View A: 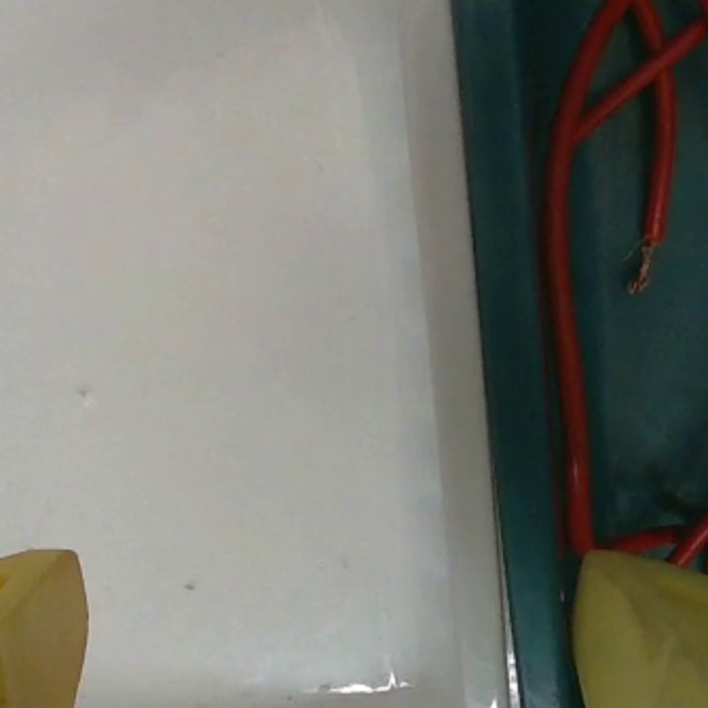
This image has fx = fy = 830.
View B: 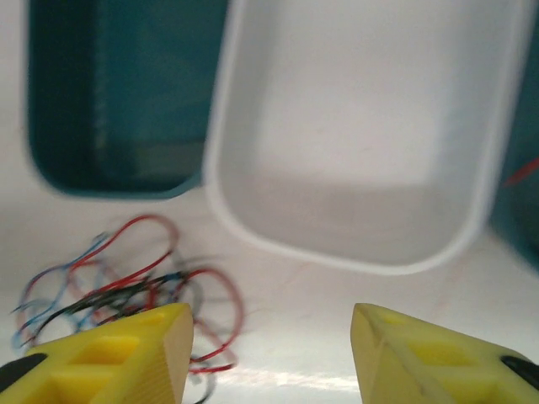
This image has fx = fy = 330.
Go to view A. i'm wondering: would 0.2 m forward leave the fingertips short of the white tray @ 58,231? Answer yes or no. No
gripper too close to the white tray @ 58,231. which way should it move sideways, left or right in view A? Right
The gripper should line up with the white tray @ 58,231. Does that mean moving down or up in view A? Up
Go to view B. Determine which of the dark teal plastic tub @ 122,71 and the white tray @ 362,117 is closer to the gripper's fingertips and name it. The white tray
